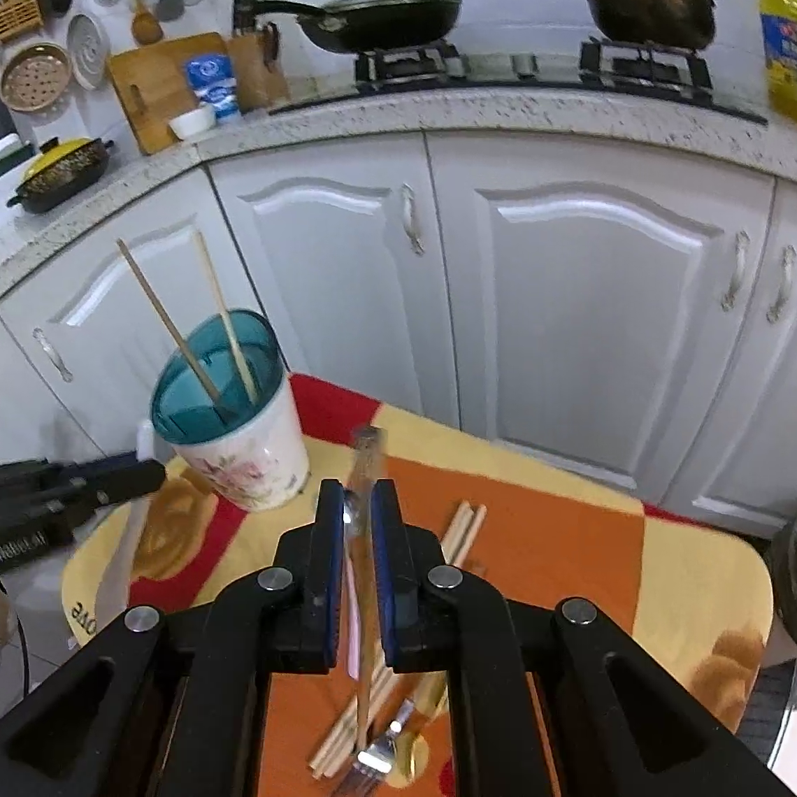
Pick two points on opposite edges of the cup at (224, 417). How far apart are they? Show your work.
Real size ≈ 17.3 cm
Edge pixels: (198, 326), (251, 511)
Size in pixels = √((251 − 198)² + (511 − 326)²) = 192 px
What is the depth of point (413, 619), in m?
0.068
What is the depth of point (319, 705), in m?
0.240
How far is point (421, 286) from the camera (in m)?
0.662
